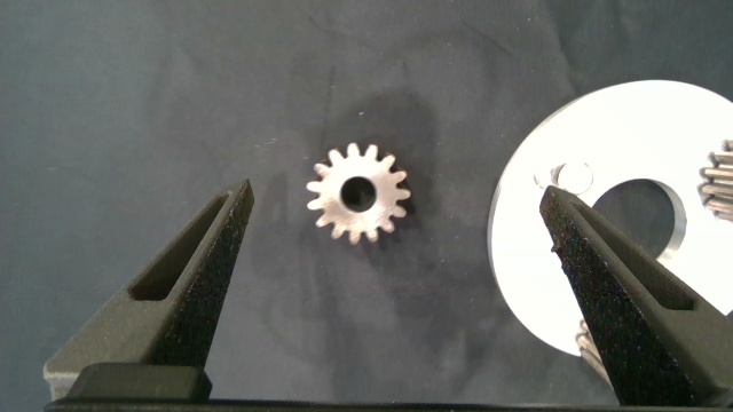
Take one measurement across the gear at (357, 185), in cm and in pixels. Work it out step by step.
True size ~ 3.8 cm
Endpoints: (352, 143), (363, 233)
Apparent size = sqrt((363 - 352)**2 + (233 - 143)**2) = 91 px
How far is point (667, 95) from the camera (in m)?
0.17
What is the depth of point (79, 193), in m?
0.18
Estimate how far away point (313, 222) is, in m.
0.18
